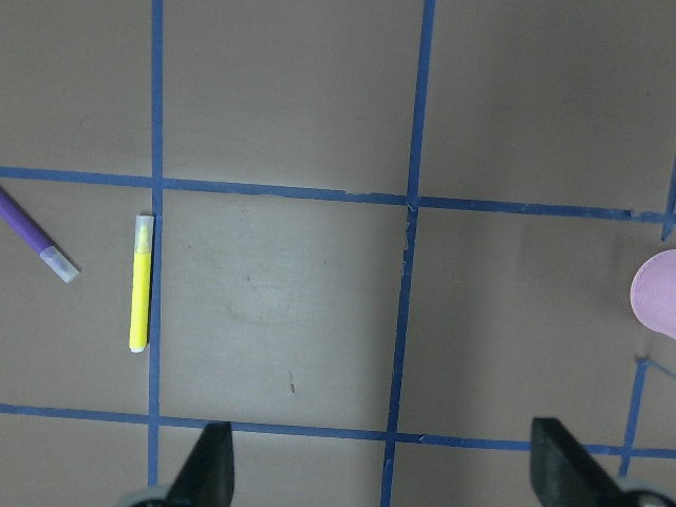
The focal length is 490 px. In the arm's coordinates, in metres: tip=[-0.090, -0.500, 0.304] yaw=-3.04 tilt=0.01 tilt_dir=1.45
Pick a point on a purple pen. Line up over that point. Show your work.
Purple pen: at (13, 213)
Where the gripper would land: (356, 276)
Gap right in the picture ≈ -0.323 m
Gap up in the picture ≈ 0.067 m
Picture right, in the arm's axes = (cos(yaw), sin(yaw)) = (cos(-3.04), sin(-3.04)) = (-0.995, -0.101)
Picture up, in the arm's axes = (-sin(yaw), cos(yaw)) = (0.101, -0.995)
Move = gap right × picture right + gap up × picture up = -0.323 × (-0.995, -0.101) + 0.067 × (0.101, -0.995) = (0.328, -0.034) m
New position = tip + move = (-0.090, -0.500) + (0.328, -0.034) = (0.238, -0.534) m
Length of the move = √(0.328² + (-0.034)²) = 0.330 m
Already lined up (within 0.02 m)? 0.330 ≥ 0.02, so no
